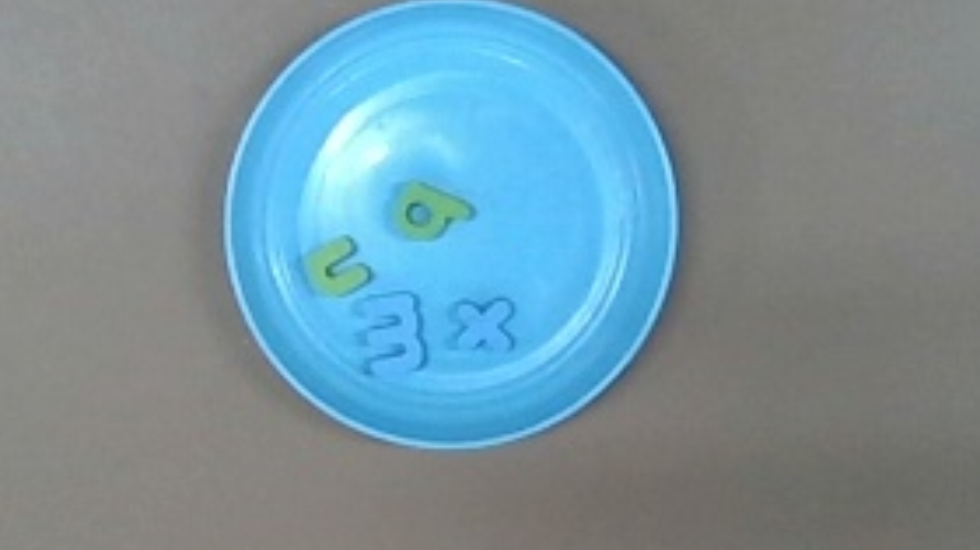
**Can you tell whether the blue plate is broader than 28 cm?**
No

